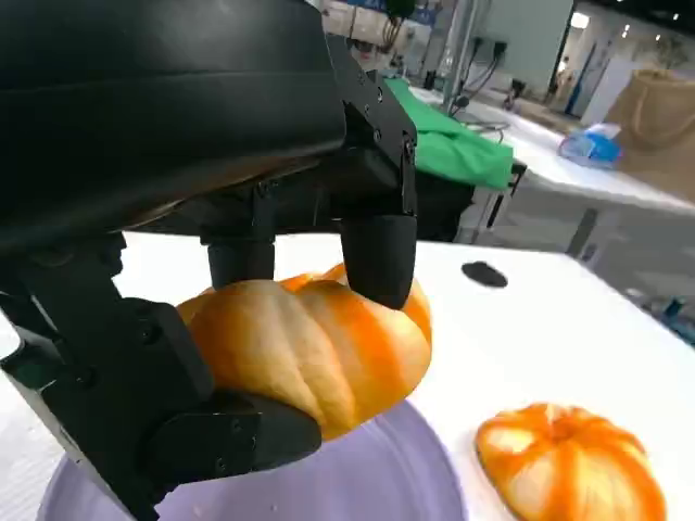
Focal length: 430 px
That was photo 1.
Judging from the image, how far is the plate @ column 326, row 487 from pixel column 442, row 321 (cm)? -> about 21.6 cm
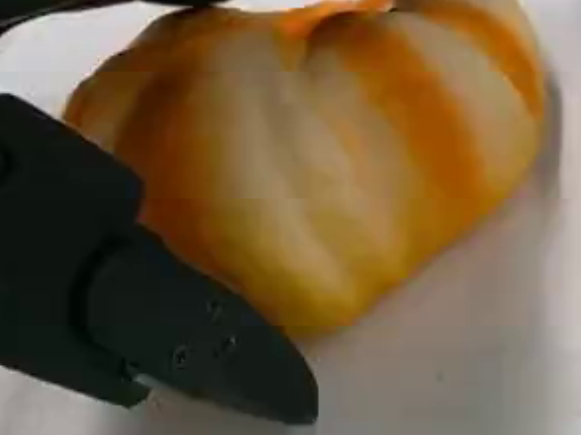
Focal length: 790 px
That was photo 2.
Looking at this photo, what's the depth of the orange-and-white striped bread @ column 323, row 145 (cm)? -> about 13.4 cm
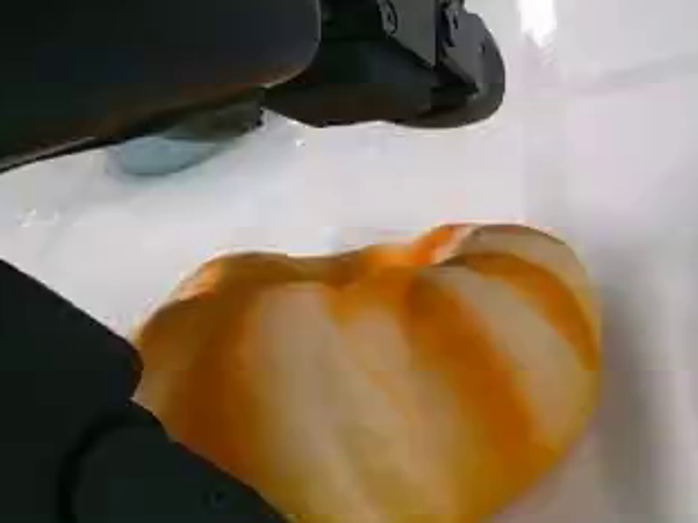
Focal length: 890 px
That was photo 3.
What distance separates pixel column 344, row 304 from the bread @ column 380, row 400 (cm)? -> about 1.8 cm
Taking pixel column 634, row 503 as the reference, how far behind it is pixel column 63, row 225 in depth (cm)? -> about 17.5 cm
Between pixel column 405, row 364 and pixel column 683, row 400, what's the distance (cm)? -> about 6.1 cm
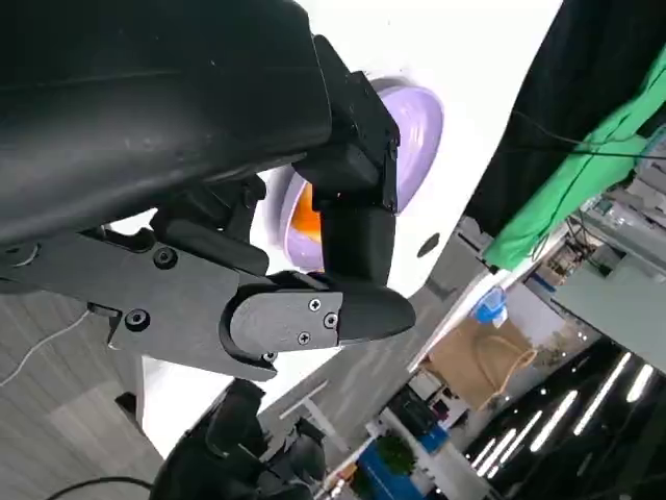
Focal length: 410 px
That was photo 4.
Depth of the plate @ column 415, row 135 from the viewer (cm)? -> about 38.9 cm
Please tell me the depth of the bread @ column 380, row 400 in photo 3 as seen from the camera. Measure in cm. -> about 14.7 cm
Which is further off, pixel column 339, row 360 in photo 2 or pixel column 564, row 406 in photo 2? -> pixel column 339, row 360 in photo 2
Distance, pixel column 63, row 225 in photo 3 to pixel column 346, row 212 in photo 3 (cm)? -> about 12.5 cm
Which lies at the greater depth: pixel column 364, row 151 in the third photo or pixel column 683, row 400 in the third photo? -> pixel column 364, row 151 in the third photo
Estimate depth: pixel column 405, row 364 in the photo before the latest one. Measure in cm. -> about 15.2 cm
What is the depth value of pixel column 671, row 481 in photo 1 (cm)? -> about 29.7 cm
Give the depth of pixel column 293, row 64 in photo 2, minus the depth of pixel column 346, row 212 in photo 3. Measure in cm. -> -13.5 cm
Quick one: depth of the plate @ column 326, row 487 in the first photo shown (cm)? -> about 23.5 cm
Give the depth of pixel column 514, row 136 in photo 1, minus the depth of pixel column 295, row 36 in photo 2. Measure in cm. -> 99.1 cm
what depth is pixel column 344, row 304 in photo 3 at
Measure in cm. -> about 15.4 cm
